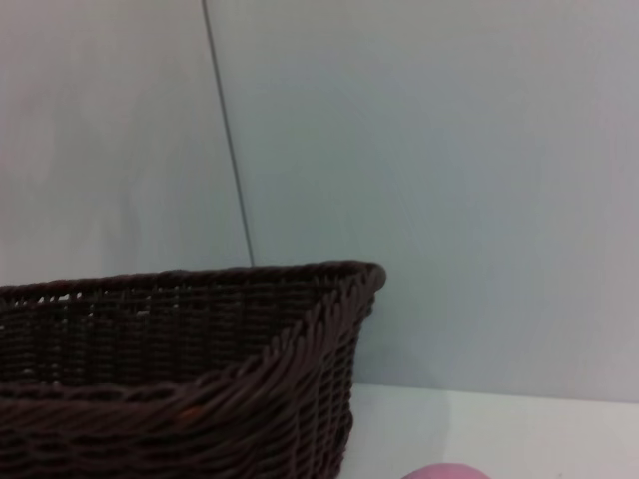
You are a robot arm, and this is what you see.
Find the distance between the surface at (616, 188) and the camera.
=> 36.3 centimetres.
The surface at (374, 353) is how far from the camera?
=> 49.3 centimetres.
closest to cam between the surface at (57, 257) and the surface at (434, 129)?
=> The surface at (434, 129).
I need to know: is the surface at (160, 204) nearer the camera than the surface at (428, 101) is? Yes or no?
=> No.
